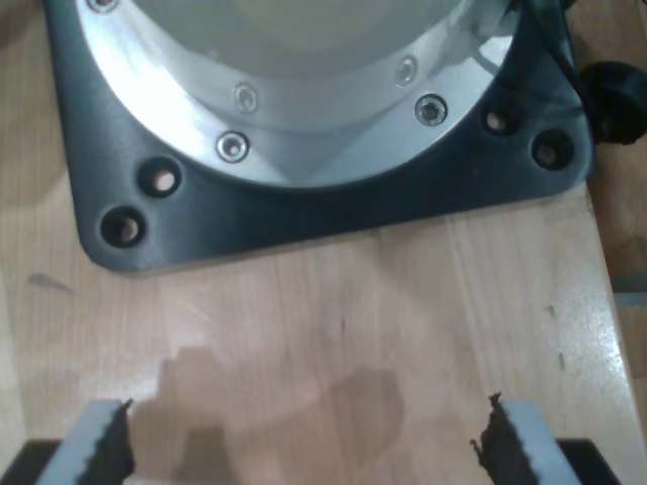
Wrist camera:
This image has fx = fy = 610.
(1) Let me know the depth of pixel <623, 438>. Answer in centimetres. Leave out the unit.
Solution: 17.5
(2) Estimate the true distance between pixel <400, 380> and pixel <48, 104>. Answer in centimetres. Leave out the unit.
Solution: 12.9
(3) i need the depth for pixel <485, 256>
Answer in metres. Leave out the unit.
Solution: 0.179
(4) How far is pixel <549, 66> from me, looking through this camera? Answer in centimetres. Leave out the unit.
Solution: 17.9
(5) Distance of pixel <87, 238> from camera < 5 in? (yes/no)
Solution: No.
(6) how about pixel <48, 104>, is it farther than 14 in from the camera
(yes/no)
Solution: No.
